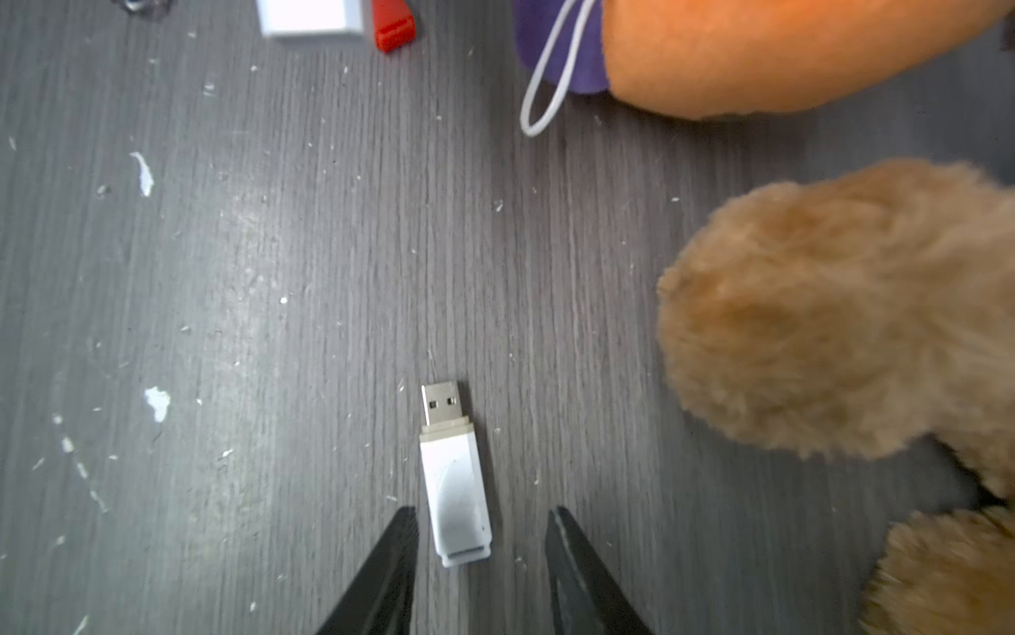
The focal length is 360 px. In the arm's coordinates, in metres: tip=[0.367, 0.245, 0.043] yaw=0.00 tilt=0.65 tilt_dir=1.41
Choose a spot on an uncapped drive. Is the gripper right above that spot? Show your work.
Uncapped drive: pixel (448, 472)
Where the gripper would land: (484, 501)
Gap right in the picture ≈ -0.011 m
Gap up in the picture ≈ 0.009 m
Picture right, in the arm's axes = (cos(yaw), sin(yaw)) = (cos(0.00), sin(0.00)) = (1.000, 0.000)
Picture up, in the arm's axes = (-sin(yaw), cos(yaw)) = (0.000, 1.000)
Move = gap right × picture right + gap up × picture up = -0.011 × (1.000, 0.000) + 0.009 × (0.000, 1.000) = (-0.011, 0.009) m
Target = tip + move = (0.367, 0.245) + (-0.011, 0.009) = (0.356, 0.254) m
Distance to move = √((-0.011)² + 0.009²) = 0.014 m
Lined up (within 0.02 m)? 0.014 < 0.02, so yes
